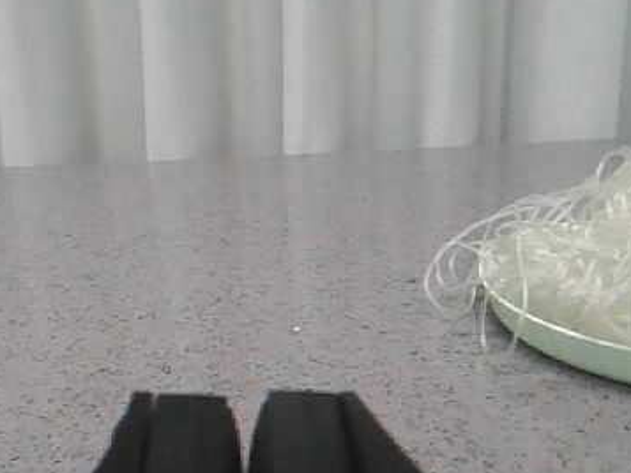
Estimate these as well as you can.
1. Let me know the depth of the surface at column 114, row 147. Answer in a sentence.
It's roughly 0.812 meters from the lens.
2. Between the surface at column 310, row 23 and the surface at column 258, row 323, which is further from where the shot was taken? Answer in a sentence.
The surface at column 310, row 23 is further.
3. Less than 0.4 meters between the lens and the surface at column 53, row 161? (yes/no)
no
